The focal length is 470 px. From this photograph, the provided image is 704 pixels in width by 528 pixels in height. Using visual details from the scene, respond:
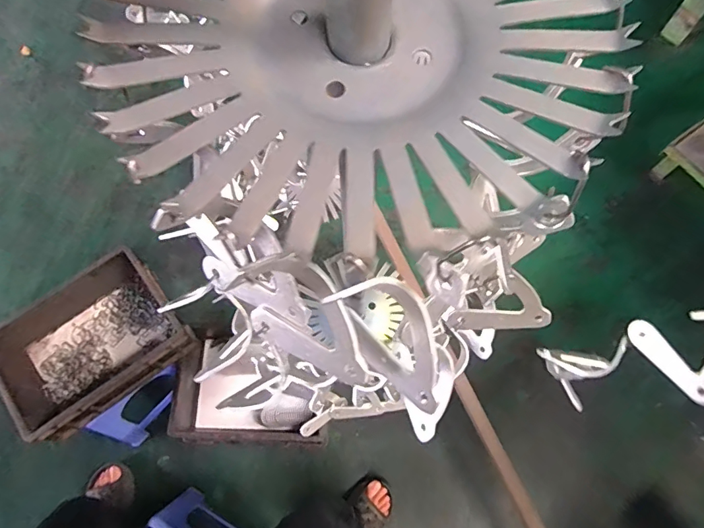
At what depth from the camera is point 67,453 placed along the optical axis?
3.832 ft

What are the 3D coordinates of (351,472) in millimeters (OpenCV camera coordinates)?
(-1, 522, 1181)

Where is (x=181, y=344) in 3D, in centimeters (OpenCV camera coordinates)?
(-35.7, 16.9, 98.8)

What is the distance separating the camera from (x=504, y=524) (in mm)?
1173

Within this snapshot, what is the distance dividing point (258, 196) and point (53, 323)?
41.64 inches

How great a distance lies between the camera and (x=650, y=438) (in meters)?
1.218

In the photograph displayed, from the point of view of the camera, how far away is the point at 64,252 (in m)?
1.459

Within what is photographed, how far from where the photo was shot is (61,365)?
40.33 inches

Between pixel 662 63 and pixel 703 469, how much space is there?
4.304ft

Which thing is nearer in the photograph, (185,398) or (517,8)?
(517,8)

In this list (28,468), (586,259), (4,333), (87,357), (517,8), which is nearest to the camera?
(517,8)

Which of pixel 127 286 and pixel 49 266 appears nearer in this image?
pixel 127 286

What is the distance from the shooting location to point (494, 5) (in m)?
0.200

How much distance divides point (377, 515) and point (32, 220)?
53.78 inches

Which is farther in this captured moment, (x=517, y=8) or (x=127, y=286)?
(x=127, y=286)

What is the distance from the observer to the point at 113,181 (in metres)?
1.538

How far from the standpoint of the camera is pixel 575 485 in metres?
1.213

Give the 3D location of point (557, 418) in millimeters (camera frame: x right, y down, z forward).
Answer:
(543, 409, 1249)

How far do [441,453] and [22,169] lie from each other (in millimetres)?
1585

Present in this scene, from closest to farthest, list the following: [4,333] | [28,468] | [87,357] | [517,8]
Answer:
[517,8] → [4,333] → [87,357] → [28,468]

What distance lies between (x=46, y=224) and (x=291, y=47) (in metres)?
1.624

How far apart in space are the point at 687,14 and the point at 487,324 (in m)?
1.813

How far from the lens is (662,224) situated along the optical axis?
1.479 metres
